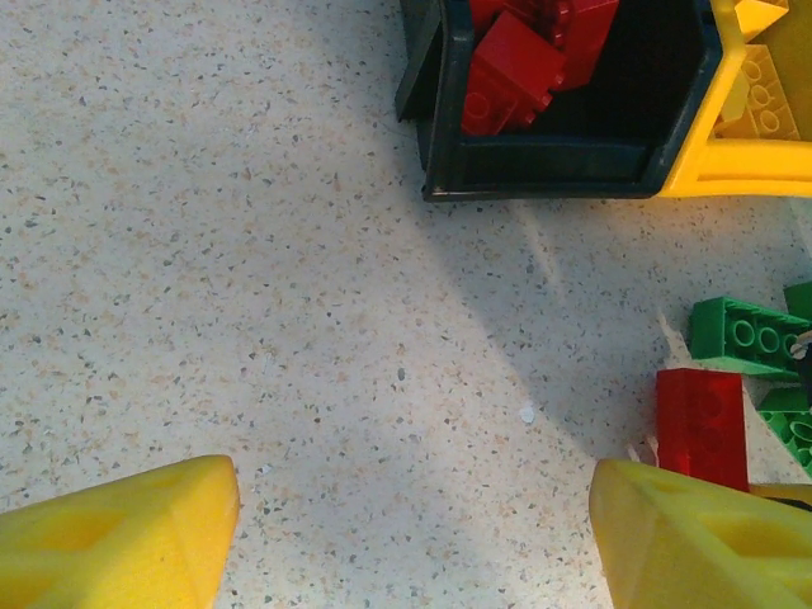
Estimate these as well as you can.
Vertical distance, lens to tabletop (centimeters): 21.6
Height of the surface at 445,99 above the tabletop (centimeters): 6.1
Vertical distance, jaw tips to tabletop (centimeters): 12.1
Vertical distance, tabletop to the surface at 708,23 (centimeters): 8.0
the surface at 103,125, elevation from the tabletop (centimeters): 0.0
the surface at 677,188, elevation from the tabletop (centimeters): 3.4
